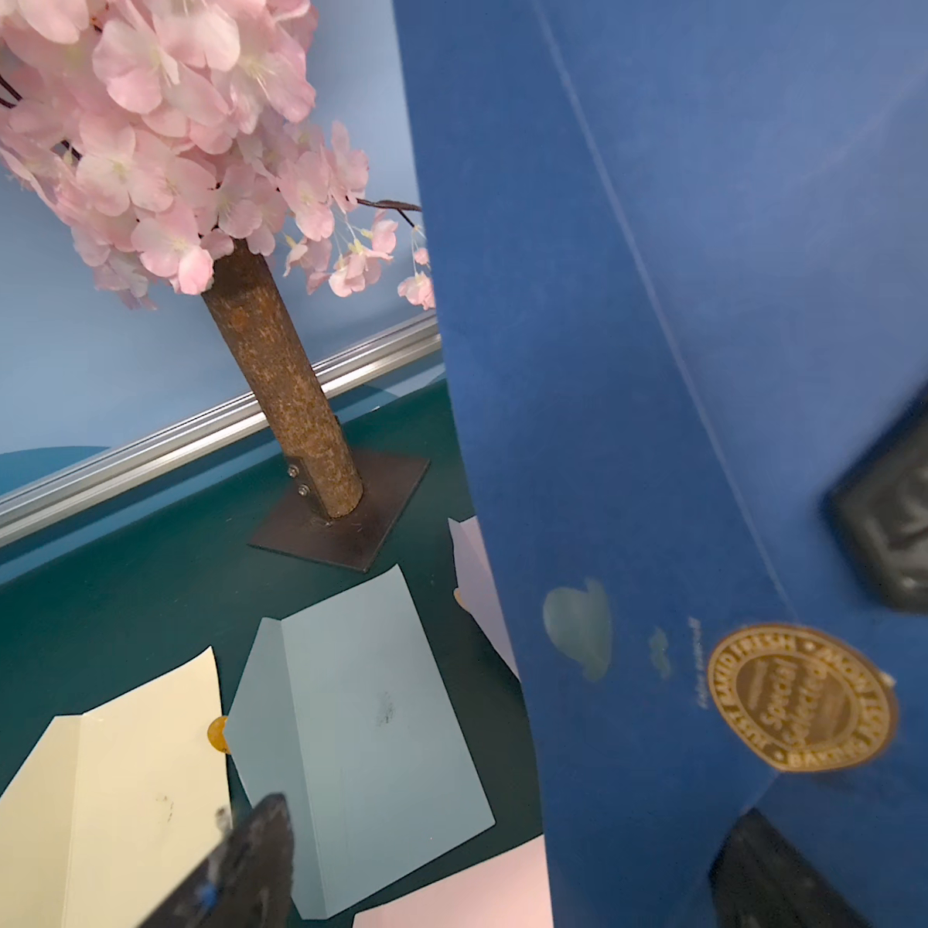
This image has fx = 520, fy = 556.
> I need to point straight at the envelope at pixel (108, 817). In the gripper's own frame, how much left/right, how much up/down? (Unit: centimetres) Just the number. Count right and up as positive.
[-26.8, -25.2]
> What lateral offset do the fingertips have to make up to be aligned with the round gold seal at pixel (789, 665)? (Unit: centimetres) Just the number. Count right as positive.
3.7
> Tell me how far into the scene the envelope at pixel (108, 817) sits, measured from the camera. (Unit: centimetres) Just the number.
35.7
